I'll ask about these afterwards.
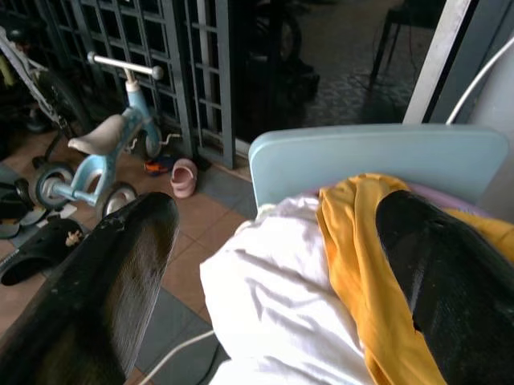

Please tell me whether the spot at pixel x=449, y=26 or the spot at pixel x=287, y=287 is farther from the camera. spot at pixel x=449, y=26
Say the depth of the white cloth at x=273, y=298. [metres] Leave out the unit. 0.281
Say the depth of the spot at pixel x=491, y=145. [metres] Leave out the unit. 0.444
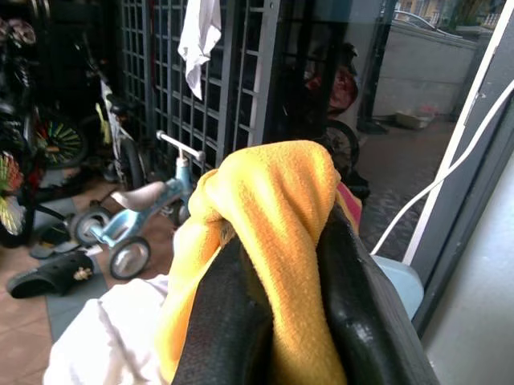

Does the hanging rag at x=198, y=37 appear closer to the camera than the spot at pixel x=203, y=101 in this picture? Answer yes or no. yes
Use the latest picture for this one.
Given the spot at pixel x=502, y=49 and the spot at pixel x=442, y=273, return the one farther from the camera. spot at pixel x=442, y=273
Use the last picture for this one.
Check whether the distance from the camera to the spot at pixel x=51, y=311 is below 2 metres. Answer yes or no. yes
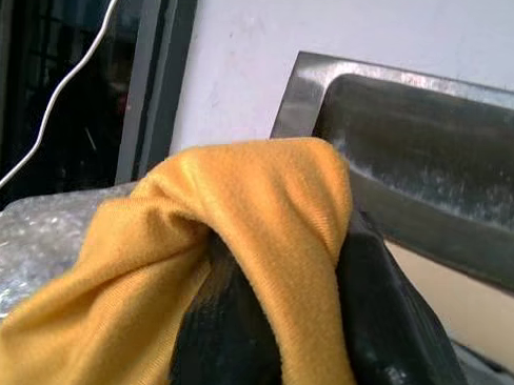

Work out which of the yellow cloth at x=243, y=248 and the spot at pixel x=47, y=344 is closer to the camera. yellow cloth at x=243, y=248
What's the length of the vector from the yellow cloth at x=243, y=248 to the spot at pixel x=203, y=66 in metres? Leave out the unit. 0.776
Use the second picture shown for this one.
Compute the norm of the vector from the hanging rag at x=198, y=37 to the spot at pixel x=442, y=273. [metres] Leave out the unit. 1.019
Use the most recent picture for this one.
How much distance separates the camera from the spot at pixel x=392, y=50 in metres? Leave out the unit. 0.609
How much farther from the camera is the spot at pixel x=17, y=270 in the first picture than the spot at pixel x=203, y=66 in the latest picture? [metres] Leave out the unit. 0.156
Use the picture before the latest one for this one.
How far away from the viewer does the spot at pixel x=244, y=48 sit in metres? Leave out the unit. 1.100
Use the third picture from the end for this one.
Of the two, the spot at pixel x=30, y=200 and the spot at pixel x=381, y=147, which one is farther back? spot at pixel x=30, y=200
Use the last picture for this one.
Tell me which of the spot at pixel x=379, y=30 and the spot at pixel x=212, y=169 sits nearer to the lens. spot at pixel x=212, y=169
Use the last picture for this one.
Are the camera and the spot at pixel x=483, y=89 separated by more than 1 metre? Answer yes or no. no
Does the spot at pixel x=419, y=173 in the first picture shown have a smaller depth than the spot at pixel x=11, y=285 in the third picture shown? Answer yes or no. no
